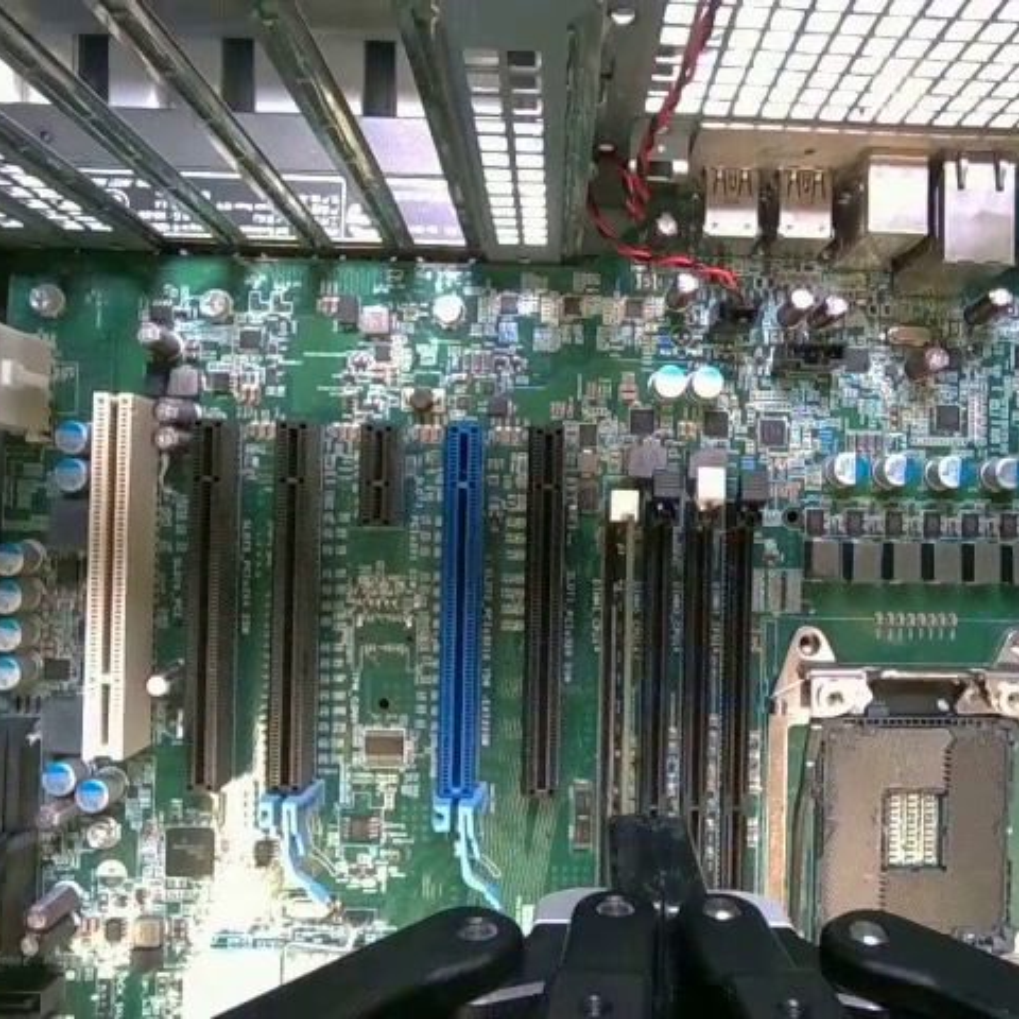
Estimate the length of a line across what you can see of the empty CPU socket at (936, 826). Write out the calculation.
Real span ≈ 5.0 cm
Endpoints: (816, 826), (1007, 826)
Span in the image = 1007 − 816 = 191 px
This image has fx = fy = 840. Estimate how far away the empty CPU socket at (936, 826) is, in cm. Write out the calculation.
Distance from the camera = focal length × real span ÷ span in the image = 840 × 5.0 ÷ 191 = 22.0 cm
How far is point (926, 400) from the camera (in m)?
0.217
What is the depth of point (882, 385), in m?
0.216
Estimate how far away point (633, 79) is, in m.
0.160
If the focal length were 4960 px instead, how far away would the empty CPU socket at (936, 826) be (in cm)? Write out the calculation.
Distance from the camera = focal length × real span ÷ span in the image = 4960 × 5.0 ÷ 191 = 129.8 cm
